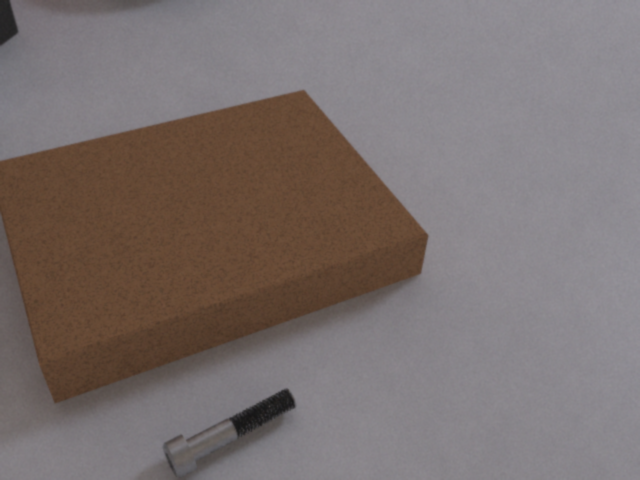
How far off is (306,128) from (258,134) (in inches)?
0.91

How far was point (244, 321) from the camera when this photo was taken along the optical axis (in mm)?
268

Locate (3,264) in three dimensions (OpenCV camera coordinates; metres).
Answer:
(-0.133, 0.010, 0.298)

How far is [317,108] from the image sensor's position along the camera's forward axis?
0.347 meters

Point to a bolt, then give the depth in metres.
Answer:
(224, 432), 0.234 metres

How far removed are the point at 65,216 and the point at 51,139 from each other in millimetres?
94

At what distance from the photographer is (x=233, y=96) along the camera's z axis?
0.396 meters

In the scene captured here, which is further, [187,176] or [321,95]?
[321,95]

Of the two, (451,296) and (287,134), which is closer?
(451,296)

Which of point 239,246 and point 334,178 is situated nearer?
point 239,246

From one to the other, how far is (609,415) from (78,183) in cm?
22.9

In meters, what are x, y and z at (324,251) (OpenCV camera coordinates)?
(0.002, 0.004, 0.276)

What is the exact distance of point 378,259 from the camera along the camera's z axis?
0.281 metres

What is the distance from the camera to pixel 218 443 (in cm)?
23.3

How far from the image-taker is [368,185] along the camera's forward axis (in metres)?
0.306

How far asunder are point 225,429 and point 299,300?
61mm

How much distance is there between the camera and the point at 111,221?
0.284 metres

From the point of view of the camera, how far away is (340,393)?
0.846 feet
